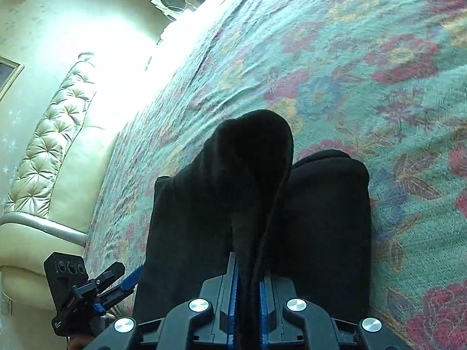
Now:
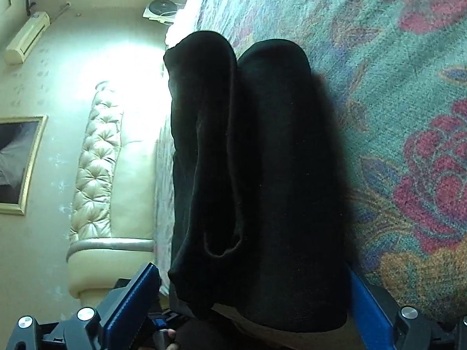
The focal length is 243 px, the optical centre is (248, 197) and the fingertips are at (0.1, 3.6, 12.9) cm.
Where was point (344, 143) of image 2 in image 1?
[377, 272]
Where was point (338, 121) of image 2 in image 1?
[377, 251]
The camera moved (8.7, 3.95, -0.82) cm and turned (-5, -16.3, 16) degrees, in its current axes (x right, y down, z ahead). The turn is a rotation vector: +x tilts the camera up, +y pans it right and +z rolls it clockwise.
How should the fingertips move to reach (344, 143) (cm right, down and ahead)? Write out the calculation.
Match in image 1: (377, 272)
Lens distortion: too large to triangulate
Depth ≈ 12.9 cm
Right of the camera ≈ 5.5 cm
Down from the camera ≈ -3.1 cm
Offset = (right, down, depth) - fingertips = (5.5, -3.1, 12.9) - (0.1, 3.6, 12.9) = (5.4, -6.7, 0.0) cm
Is that point where the fingertips would close? no
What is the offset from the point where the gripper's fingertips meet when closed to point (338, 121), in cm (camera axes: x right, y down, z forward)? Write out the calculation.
Match in image 1: (377, 251)
Lens distortion: too large to triangulate
Depth ≈ 13.3 cm
Right of the camera ≈ 5.3 cm
Down from the camera ≈ -4.5 cm
Offset = (right, down, depth) - fingertips = (5.3, -4.5, 13.3) - (0.1, 3.6, 12.9) = (5.2, -8.1, 0.4) cm
Is that point where the fingertips would close? no
